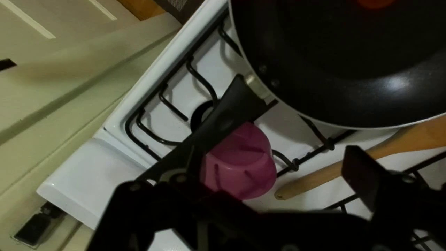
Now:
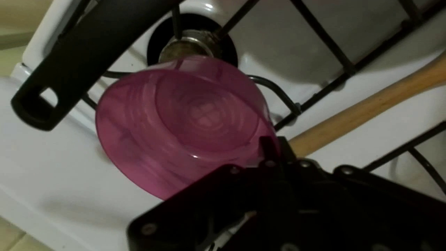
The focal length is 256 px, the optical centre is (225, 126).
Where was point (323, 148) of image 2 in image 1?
[314, 187]
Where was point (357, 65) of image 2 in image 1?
[335, 139]
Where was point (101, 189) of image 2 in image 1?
hidden
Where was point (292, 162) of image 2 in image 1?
on the gripper
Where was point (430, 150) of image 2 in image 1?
hidden
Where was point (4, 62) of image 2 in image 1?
[76, 112]
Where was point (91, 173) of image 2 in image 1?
hidden
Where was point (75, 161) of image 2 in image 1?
hidden
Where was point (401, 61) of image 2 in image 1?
[367, 138]
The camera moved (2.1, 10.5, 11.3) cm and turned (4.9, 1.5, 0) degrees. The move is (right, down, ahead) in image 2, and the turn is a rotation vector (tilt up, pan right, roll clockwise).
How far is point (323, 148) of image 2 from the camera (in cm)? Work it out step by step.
In image 1: (314, 187)
Lens distortion: small
Corrected for the turn = (314, 187) rotated by (-4.9, -1.5, 0) degrees = (309, 210)
Shift in y = 210 - 148 = 62 px
Pixels from centre = 210 - 126 = 84 px
Depth = (focal length * move down - pixels from centre * move ahead) / shift = (256 * 10.5 - 84 * 11.3) / 62 = (2688 - 949.2) / 62 = 1738.8 / 62 = 28.0 cm
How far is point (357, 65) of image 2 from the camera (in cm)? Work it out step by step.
In image 1: (335, 139)
Lens distortion: small
Corrected for the turn = (335, 139) rotated by (-4.9, -1.5, 0) degrees = (328, 161)
Shift in y = 161 - 65 = 96 px
Pixels from centre = 161 - 126 = 35 px
Depth = (focal length * move down - pixels from centre * move ahead) / shift = (256 * 10.5 - 35 * 11.3) / 96 = (2688 - 395.5) / 96 = 2292.5 / 96 = 23.9 cm
